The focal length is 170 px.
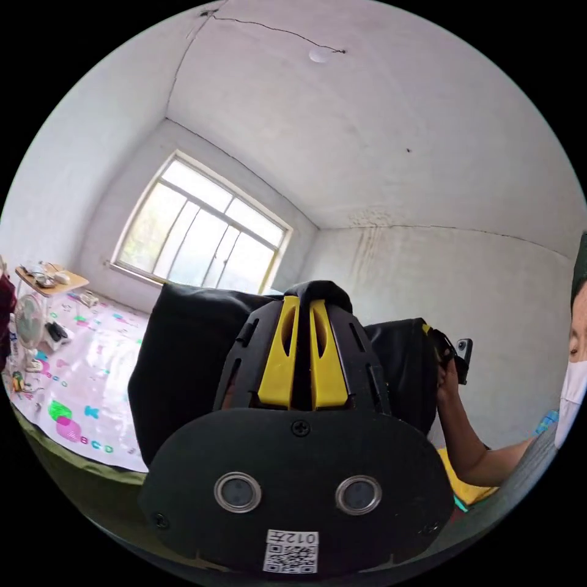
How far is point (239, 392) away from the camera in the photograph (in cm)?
6.2

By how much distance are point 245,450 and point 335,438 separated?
0.096ft

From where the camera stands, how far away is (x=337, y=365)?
7.4cm

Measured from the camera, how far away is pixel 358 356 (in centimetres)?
7.7

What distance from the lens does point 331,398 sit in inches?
2.45

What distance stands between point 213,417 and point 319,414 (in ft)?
0.124

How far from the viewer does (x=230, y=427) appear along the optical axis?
0.046m

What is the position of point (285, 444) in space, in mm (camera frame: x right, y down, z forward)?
(-3, 46, 43)

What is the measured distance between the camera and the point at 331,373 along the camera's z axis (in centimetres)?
7.1

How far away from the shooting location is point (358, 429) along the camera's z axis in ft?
0.149

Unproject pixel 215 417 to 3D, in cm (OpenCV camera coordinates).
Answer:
(-2.8, 4.2, 4.8)

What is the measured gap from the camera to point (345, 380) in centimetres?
6.9

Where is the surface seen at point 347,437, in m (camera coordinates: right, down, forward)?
(0.017, 0.045, 0.044)

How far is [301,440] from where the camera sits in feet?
0.143
